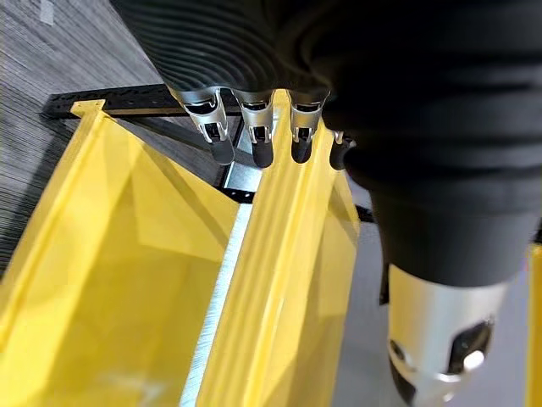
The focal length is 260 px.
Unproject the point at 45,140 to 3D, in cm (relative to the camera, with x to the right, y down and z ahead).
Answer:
(-45.0, -15.2, 51.5)

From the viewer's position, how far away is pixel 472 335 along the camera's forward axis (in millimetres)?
62

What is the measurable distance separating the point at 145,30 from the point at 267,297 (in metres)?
0.15

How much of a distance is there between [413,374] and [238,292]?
13.2cm

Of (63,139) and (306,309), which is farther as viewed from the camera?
(63,139)

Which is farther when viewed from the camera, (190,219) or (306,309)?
(190,219)

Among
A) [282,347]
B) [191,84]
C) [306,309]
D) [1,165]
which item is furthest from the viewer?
[1,165]

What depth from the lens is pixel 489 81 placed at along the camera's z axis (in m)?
0.04

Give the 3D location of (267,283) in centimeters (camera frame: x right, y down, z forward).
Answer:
(-0.7, 4.4, 18.1)

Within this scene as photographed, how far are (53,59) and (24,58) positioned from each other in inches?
1.98

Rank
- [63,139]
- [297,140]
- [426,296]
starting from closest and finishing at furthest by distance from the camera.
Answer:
[426,296] → [297,140] → [63,139]

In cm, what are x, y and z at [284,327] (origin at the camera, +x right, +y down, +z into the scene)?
(0.5, 7.8, 19.1)

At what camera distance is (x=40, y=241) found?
1.096ft

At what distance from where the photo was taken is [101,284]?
407 mm

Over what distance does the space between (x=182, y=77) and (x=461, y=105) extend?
8.3 cm

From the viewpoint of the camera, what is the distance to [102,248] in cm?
40.4

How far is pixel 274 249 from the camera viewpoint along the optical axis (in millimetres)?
189

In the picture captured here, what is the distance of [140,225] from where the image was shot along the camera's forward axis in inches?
18.21

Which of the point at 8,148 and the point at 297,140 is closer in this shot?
the point at 297,140

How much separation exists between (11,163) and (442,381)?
67.1 cm

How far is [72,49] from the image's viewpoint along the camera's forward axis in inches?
21.44

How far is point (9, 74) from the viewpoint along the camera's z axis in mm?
461

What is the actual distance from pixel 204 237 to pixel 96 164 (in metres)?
0.28
